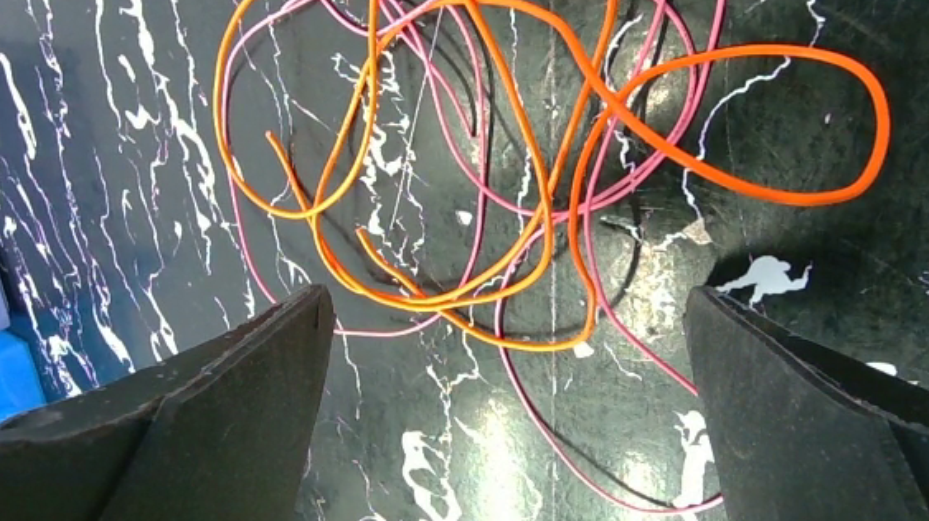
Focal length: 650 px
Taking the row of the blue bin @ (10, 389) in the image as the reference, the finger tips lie above it.
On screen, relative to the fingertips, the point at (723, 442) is lower.
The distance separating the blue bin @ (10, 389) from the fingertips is 421 mm.
